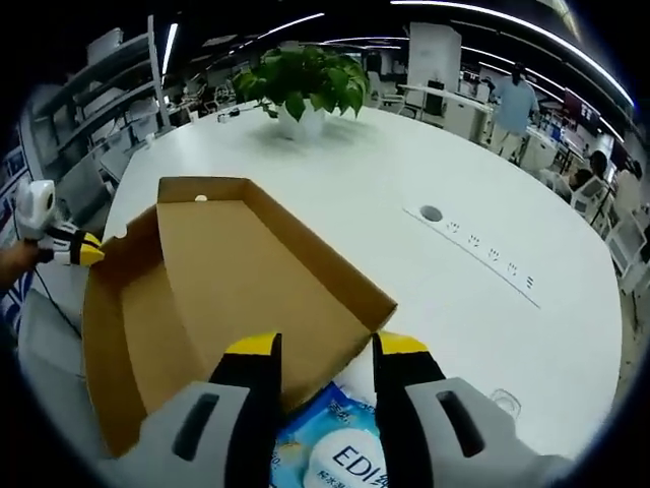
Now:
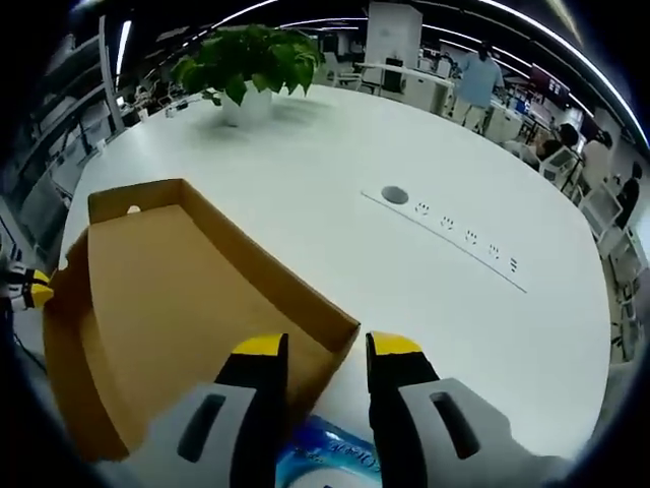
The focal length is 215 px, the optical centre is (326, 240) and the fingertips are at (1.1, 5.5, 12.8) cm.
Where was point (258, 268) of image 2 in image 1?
[320, 259]
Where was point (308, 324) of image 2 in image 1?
[353, 304]
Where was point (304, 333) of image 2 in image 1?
[347, 311]
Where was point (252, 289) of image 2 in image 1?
[310, 276]
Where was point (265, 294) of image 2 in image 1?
[321, 280]
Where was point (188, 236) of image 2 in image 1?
[252, 228]
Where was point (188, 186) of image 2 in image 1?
[254, 186]
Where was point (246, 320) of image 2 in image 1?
[302, 302]
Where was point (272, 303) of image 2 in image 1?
[326, 287]
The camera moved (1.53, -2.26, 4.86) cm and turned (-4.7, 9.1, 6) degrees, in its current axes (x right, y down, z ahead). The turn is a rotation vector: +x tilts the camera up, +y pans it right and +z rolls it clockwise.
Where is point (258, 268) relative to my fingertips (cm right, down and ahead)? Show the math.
Same point in image 1: (320, 259)
Lens distortion: too large to triangulate
Estimated depth ≈ 18.3 cm
Right of the camera ≈ -6.0 cm
Down from the camera ≈ 2.6 cm
From the fingertips = (right, down, depth) - fingertips = (-6.0, 2.6, 18.3) - (1.1, 5.5, 12.8) = (-7.1, -2.9, 5.5) cm
Between the fingers? no
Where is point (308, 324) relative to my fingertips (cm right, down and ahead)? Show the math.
Same point in image 1: (353, 304)
Lens distortion: small
Without the rotation = (353, 304) rotated by (4.7, -9.1, -6) degrees = (324, 283)
Shift in y = 283 - 324 = -41 px
Pixels from centre = 283 - 240 = 43 px
Depth = (focal length × move down - pixels from centre × move ahead) / shift = (215 × (-2.26) - 43 × 4.86) / (-41) = (-485.9 - 208.98) / (-41) = -694.88 / (-41) = 16.9 cm
Right of the camera ≈ -1.5 cm
Down from the camera ≈ 7.1 cm
From the fingertips = (right, down, depth) - fingertips = (-1.5, 7.1, 16.9) - (1.1, 5.5, 12.8) = (-2.6, 1.6, 4.1) cm
Between the fingers? no
